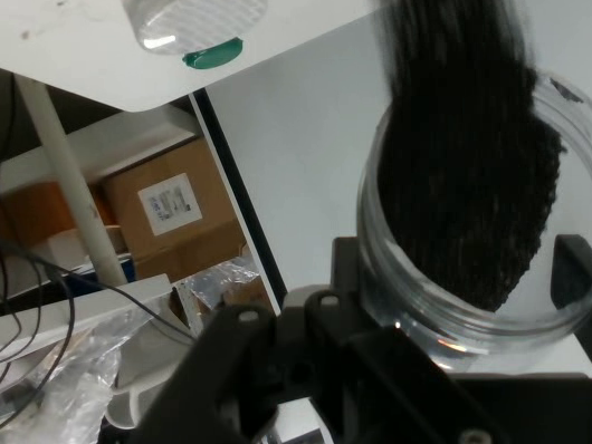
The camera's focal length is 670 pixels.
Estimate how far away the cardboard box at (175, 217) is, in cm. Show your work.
True span ≈ 22.8 cm
Endpoints: (151, 159), (197, 271)
Apparent span = √((197 - 151)² + (271 - 159)²) = 121 px
Depth = focal length · true span / apparent span = 670 · 22.8 / 121 = 126.2 cm
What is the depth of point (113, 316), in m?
0.986
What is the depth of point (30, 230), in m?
1.150
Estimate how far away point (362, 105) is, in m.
0.932
